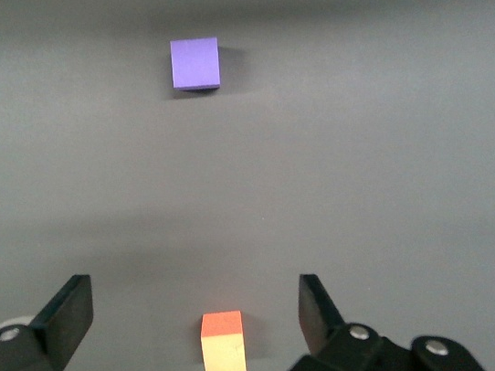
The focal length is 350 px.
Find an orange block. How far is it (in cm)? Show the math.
Position in the image: (224, 343)
Opposite edges: (201, 345), (244, 341)
Size in the image = √((244 − 201)² + (345 − 341)²) = 43 px
Real size ≈ 6.3 cm
Depth = focal length × real size ÷ size in the image = 350 × 6.3 ÷ 43 = 51.3 cm
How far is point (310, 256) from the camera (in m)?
0.545
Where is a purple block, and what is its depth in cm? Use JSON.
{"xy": [194, 62], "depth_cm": 45.6}
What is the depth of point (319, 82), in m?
0.511
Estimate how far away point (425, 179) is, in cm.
52.3
